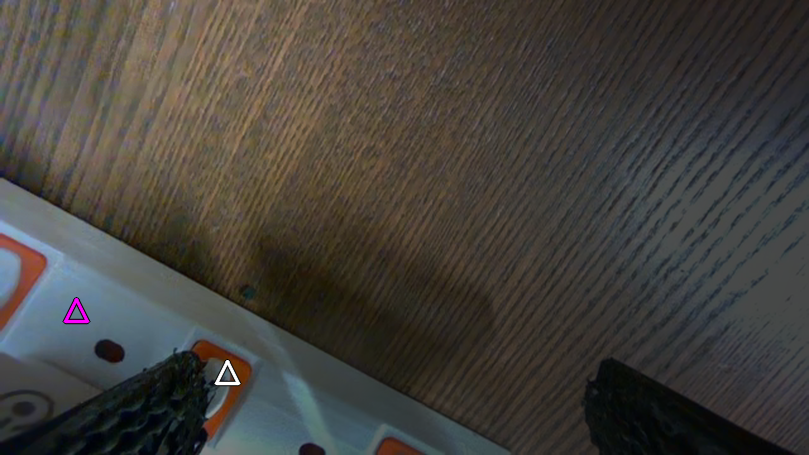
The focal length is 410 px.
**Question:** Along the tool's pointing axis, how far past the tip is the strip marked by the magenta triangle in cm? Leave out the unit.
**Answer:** 0.7

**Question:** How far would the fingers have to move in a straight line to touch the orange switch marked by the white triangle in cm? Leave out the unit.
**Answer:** 4.3

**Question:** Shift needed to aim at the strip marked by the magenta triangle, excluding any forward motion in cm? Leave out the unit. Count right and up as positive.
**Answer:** -7.7, 1.3

